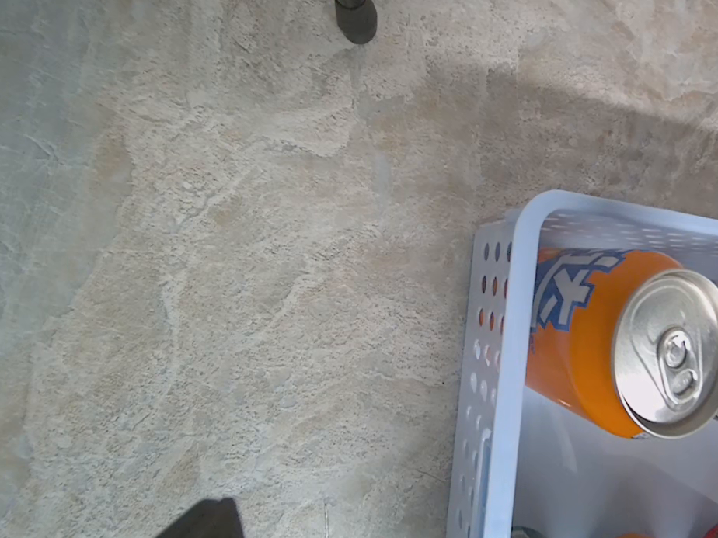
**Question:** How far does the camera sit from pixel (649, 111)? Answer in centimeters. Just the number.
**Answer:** 27.6

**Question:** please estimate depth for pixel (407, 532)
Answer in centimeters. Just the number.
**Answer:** 26.7

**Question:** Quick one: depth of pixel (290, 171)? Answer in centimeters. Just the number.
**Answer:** 25.0

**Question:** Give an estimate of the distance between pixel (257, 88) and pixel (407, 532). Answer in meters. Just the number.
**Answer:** 0.209

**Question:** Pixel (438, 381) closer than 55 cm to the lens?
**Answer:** Yes

